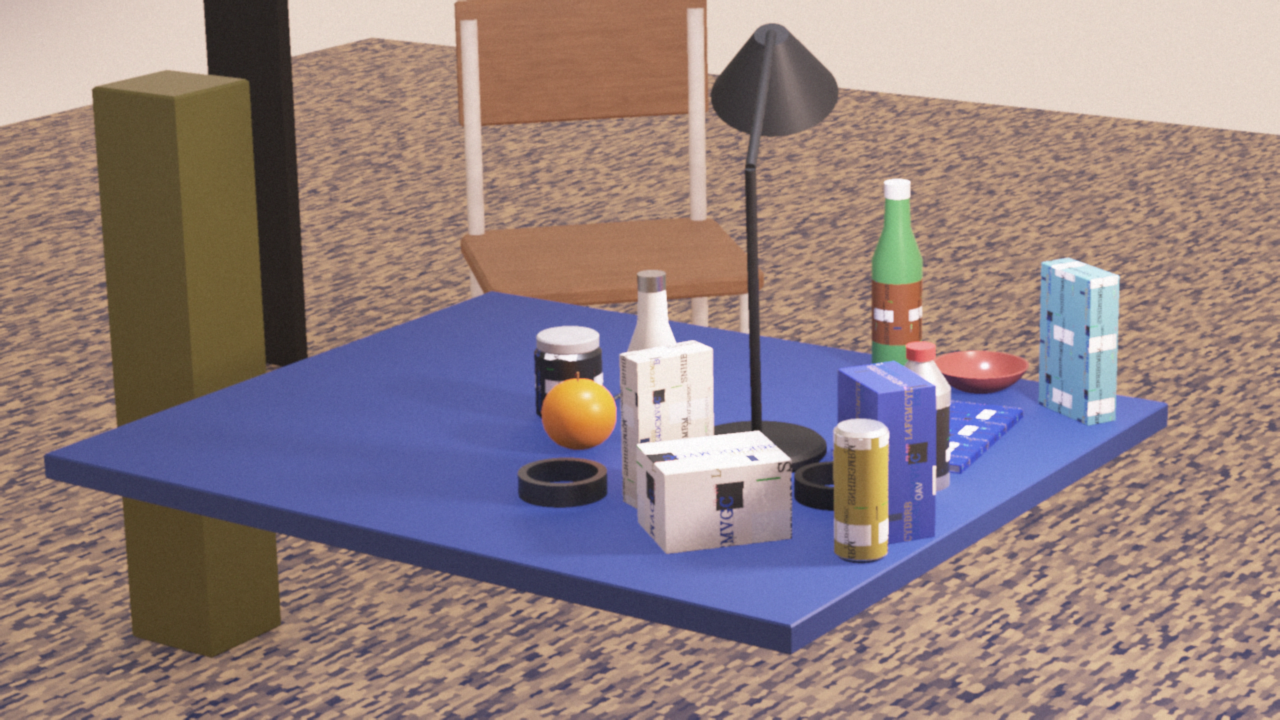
Input: depth from camera for the surface at (x=1063, y=266)
1: 42.0 ft
2: 10.6 ft
3: 16.8 ft
4: 26.5 ft
Output: 2
Input: depth from camera for the bottle @ (x=896, y=281)
1: 16.1 ft
2: 11.1 ft
3: 5.3 ft
4: 7.7 ft
Output: 2
Input: depth from camera for the box @ (x=714, y=492)
1: 6.1 ft
2: 2.5 ft
3: 9.4 ft
4: 3.9 ft
Output: 3
Input: depth from camera for the bowl @ (x=981, y=370)
1: 11.2 ft
2: 5.7 ft
Output: 1
Input: depth from camera for the surface at (x=694, y=241)
1: 29.0 ft
2: 15.5 ft
Output: 2
Input: depth from camera for the surface at (x=908, y=487)
1: 9.4 ft
2: 6.3 ft
Output: 1
Input: How far is the surface at (x=925, y=498) from where the picture was taken?
1: 15.2 ft
2: 5.8 ft
3: 3.6 ft
4: 9.4 ft
Output: 4
Input: What's the camera depth reading for the surface at (x=714, y=447)?
1: 4.3 ft
2: 9.5 ft
Output: 2
